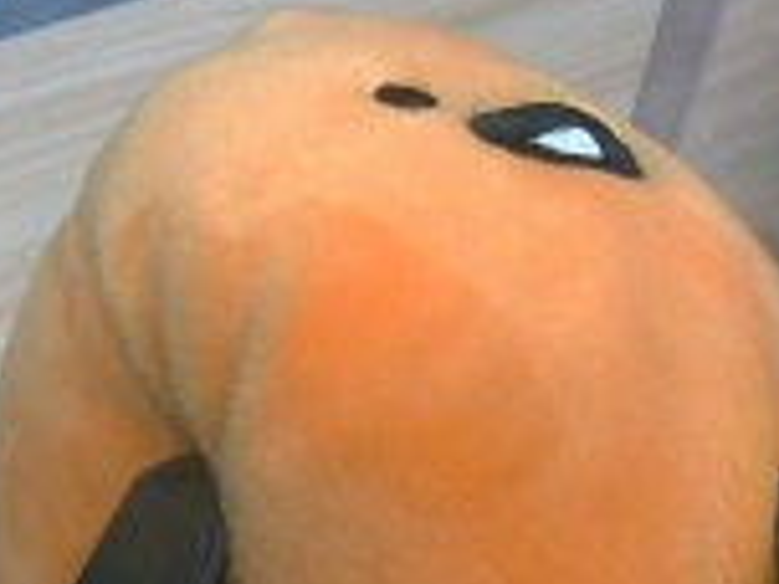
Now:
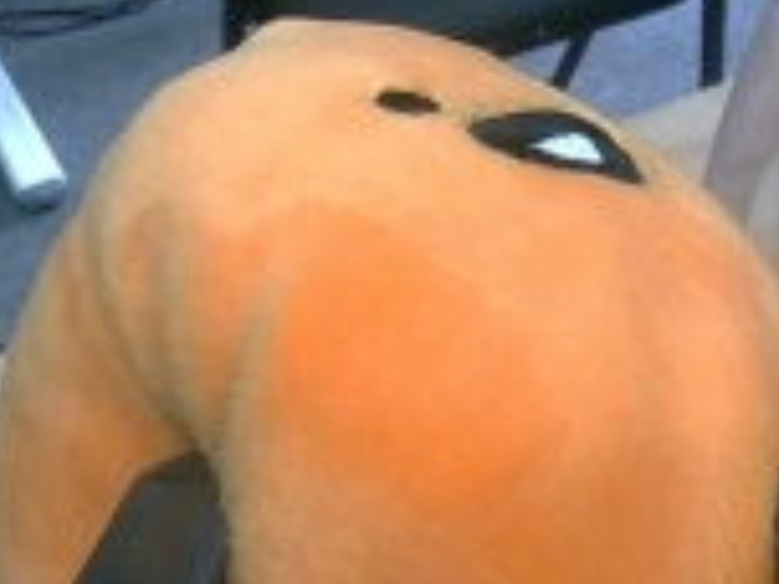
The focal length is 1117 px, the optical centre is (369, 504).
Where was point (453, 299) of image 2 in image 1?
moved
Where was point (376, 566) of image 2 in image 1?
moved
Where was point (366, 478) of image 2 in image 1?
moved
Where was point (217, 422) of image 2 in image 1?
moved
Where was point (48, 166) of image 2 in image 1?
out of view
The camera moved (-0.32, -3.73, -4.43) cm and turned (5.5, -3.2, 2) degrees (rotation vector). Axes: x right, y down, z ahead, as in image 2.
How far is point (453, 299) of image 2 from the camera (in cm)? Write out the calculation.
Same point in image 1: it moved, so can't triangulate
Depth ~ 9.0 cm
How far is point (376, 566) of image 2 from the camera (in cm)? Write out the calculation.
Same point in image 1: it moved, so can't triangulate
Depth ~ 8.3 cm
